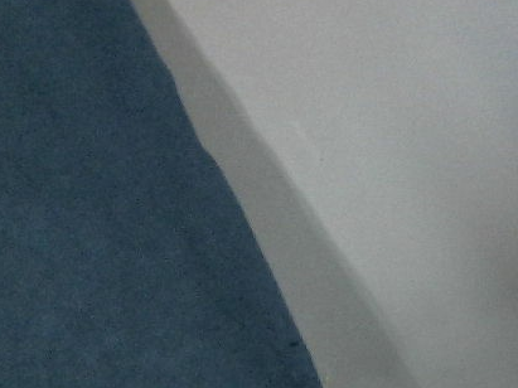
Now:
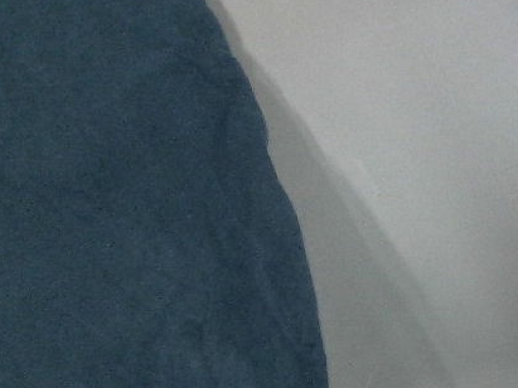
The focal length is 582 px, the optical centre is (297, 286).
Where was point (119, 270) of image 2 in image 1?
[6, 255]
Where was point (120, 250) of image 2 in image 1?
[7, 231]
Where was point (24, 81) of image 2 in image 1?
out of view
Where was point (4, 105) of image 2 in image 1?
out of view
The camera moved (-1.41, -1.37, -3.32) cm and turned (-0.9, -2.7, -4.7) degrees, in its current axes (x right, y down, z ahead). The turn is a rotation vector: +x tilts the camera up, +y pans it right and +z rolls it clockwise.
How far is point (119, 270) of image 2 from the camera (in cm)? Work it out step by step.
Match in image 1: (6, 255)
Lens distortion: small
Without the rotation = (6, 255) rotated by (0.9, 2.7, 4.7) degrees = (43, 224)
Shift in x = 43 - 119 = -76 px
Pixels from centre = 43 - 297 = -254 px
Depth = (focal length * move right - pixels from centre * move ahead) / shift = (582 * (-1.41) - (-254) * (-3.32)) / (-76) = (-820.62 - 843.28) / (-76) = -1663.9 / (-76) = 21.9 cm
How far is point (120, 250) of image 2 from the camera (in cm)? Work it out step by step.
Match in image 1: (7, 231)
Lens distortion: small
Without the rotation = (7, 231) rotated by (0.9, 2.7, 4.7) degrees = (46, 201)
Shift in x = 46 - 120 = -74 px
Pixels from centre = 46 - 297 = -251 px
Depth = (focal length * move right - pixels from centre * move ahead) / shift = (582 * (-1.41) - (-251) * (-3.32)) / (-74) = (-820.62 - 833.32) / (-74) = -1653.94 / (-74) = 22.4 cm
